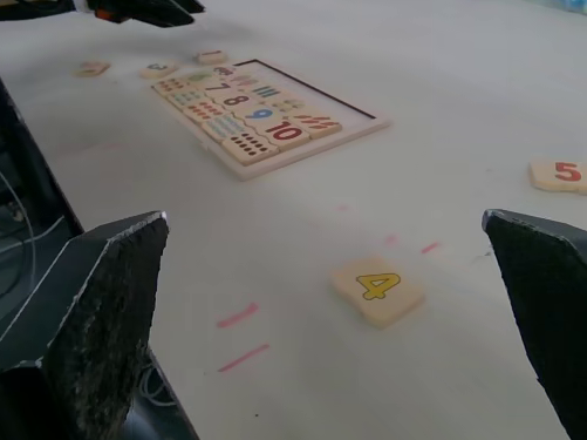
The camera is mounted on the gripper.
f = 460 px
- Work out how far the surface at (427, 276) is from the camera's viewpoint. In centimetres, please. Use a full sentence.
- The depth of the surface at (427, 276) is 21.9 centimetres.
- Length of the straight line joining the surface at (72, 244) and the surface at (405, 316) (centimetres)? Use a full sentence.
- Going straight from the surface at (72, 244) to the surface at (405, 316) covers 15.8 centimetres.
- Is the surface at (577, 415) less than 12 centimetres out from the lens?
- Yes.
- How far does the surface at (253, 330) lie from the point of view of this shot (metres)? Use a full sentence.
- The surface at (253, 330) is at a depth of 0.200 metres.
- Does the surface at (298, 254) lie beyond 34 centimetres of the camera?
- No.
